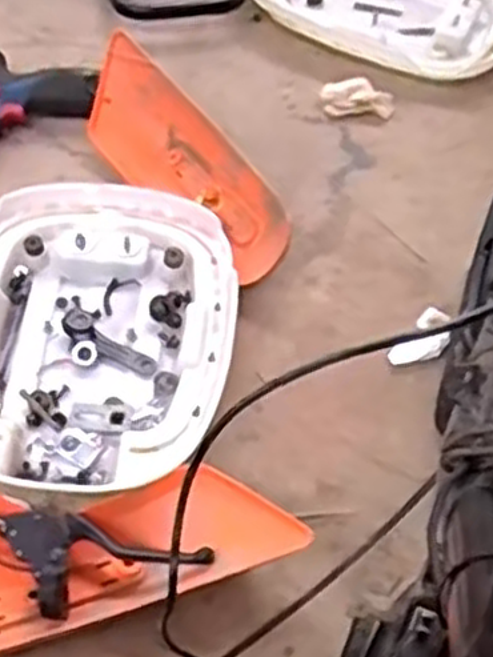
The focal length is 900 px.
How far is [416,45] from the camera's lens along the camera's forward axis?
49.08 inches

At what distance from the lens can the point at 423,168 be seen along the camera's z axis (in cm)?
114.2

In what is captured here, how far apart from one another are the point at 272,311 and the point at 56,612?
405 mm

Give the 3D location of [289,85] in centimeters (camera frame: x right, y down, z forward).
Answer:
(5.4, -31.0, 120.5)

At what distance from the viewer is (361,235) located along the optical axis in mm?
1037

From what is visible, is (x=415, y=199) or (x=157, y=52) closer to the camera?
(x=415, y=199)

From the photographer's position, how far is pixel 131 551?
0.729 metres

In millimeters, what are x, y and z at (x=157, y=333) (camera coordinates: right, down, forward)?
(-89, 6, 903)

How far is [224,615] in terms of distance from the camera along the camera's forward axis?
2.421ft

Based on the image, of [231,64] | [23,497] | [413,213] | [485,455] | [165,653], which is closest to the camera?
[485,455]

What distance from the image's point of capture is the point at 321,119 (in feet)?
3.829

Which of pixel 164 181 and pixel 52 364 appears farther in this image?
pixel 164 181

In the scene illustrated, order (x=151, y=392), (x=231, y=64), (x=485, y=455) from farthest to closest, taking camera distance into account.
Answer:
(x=231, y=64) > (x=151, y=392) > (x=485, y=455)

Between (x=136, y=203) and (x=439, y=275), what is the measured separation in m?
0.343

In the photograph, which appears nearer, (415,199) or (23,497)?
(23,497)

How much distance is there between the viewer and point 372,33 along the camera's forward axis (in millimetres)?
1258

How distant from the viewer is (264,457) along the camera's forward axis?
2.738 feet

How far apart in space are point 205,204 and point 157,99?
16.2 cm

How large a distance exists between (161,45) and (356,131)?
29.4 centimetres

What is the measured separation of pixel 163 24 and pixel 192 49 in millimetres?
57

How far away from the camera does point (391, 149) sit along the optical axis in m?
1.149

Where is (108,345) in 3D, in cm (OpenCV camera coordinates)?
(-13.6, 1.7, 88.7)

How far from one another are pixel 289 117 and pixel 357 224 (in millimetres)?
202
